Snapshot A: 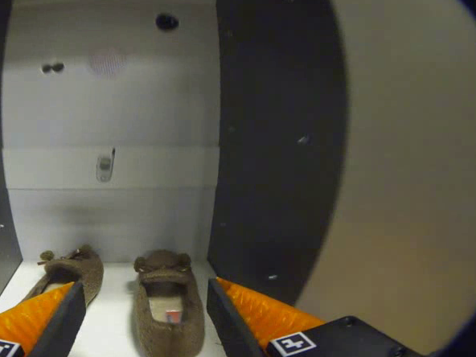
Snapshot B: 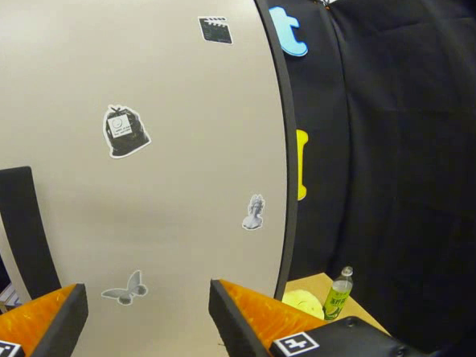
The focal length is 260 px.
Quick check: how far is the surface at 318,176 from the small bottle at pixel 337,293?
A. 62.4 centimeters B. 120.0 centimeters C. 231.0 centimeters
A
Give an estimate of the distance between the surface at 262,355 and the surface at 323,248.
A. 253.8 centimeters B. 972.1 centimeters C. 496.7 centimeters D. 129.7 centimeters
D
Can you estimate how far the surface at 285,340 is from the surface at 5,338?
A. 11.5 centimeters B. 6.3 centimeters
A
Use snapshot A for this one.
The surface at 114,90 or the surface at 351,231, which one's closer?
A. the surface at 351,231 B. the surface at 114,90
A
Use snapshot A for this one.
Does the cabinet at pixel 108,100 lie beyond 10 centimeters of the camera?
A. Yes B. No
A
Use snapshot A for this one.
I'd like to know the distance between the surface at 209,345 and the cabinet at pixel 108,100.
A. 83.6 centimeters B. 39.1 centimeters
B
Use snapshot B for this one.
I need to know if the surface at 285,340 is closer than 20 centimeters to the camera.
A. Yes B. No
A
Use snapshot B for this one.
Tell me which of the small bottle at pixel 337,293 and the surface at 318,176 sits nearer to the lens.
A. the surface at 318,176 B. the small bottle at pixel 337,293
B
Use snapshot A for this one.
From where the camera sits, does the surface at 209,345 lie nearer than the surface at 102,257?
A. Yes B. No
A
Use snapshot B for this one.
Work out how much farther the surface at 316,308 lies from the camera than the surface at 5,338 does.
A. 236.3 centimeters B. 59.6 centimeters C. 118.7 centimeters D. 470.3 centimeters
B
